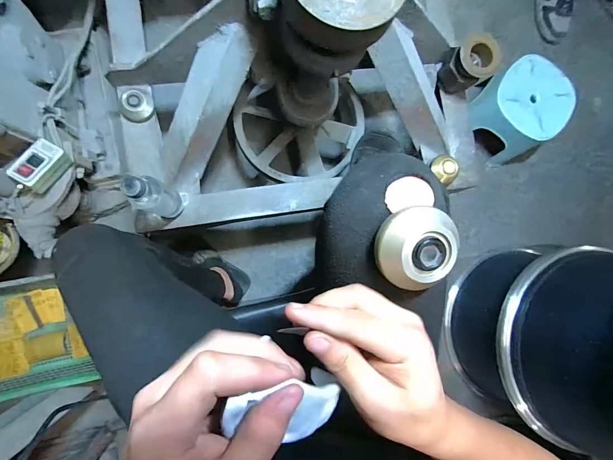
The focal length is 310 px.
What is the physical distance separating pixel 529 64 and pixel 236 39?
77.9cm

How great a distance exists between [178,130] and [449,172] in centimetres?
54.5

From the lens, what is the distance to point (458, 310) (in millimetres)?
953

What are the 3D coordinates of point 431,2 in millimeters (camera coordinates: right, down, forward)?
(287, -524, 720)

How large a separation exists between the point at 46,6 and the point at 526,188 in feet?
4.46

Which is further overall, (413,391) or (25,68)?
(25,68)

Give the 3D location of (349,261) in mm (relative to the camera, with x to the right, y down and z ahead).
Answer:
(36, 27, 264)

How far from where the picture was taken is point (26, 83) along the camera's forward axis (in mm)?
539

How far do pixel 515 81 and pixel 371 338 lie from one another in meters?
0.94

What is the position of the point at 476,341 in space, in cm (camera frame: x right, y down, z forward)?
(53.8, 35.4, 99.0)

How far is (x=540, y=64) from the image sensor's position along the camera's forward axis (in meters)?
0.82

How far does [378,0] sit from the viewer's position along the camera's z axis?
357 mm

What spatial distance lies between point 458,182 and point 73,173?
0.80m

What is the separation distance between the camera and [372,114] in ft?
3.17

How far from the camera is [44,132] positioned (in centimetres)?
55.9

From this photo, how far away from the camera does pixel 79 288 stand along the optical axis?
427 mm

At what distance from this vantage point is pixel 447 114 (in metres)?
0.71

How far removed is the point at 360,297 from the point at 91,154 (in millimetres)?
676

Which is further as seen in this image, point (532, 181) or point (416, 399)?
point (532, 181)

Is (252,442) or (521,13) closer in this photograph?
(252,442)

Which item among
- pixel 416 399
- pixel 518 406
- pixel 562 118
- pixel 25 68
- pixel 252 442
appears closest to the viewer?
pixel 252 442

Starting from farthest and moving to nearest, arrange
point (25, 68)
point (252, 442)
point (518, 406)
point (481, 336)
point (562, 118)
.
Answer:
point (481, 336), point (562, 118), point (518, 406), point (25, 68), point (252, 442)

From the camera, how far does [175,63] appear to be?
572 mm
